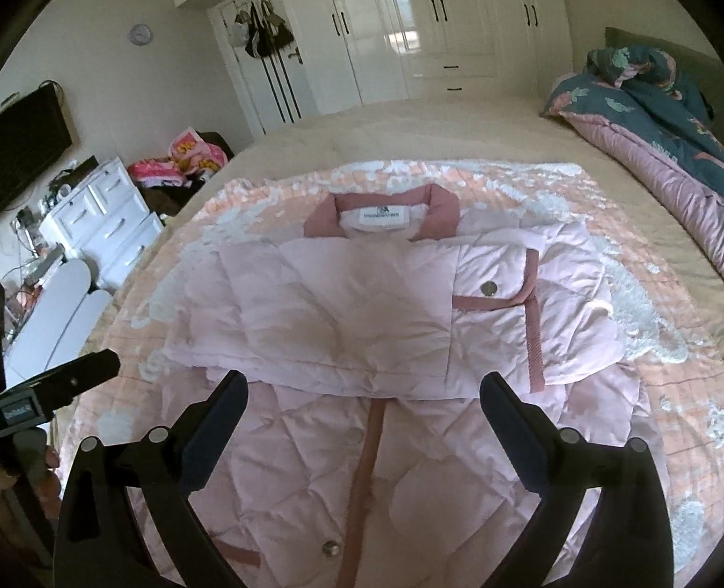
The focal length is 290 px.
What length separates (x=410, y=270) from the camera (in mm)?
262

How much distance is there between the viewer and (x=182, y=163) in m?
1.606

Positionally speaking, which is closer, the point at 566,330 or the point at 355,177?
the point at 566,330

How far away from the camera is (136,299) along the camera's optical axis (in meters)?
0.472

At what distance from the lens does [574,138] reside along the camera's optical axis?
0.636 meters

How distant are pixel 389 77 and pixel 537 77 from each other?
130.2cm

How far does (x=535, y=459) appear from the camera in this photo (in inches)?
2.36

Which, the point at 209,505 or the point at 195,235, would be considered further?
the point at 195,235

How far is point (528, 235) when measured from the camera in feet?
0.902

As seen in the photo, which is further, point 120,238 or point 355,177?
point 120,238

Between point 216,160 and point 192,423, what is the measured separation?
2.230 m

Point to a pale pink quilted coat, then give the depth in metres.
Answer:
(367,306), 0.249 metres

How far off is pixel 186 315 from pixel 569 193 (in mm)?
651

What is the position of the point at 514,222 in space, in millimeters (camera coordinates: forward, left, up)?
(349, -211, 99)

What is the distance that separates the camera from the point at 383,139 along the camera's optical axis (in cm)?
79.3

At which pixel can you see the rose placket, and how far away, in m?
[367, 455], 0.198 m

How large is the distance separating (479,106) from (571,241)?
3.596 ft

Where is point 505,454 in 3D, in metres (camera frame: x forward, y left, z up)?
(0.169, -0.106, -0.119)

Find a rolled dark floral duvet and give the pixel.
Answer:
[671, 123]

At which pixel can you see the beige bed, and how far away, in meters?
(413, 128), 0.830 meters

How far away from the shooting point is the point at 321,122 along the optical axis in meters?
1.200
